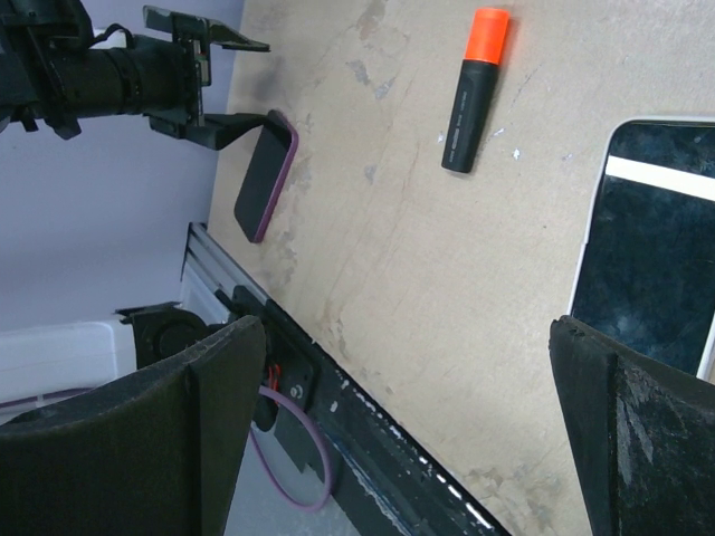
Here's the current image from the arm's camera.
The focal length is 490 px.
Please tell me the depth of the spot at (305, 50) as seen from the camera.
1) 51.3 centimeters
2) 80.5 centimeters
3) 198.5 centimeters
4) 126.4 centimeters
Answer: 1
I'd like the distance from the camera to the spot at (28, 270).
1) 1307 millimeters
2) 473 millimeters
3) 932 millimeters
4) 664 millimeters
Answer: 4
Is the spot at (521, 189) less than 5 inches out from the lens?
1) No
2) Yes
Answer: 1
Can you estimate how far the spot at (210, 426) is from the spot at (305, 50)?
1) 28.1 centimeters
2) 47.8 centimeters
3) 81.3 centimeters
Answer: 2
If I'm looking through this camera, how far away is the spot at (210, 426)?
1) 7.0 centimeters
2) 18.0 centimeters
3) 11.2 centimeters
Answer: 3
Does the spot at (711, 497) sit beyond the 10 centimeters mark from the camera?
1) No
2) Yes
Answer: 1
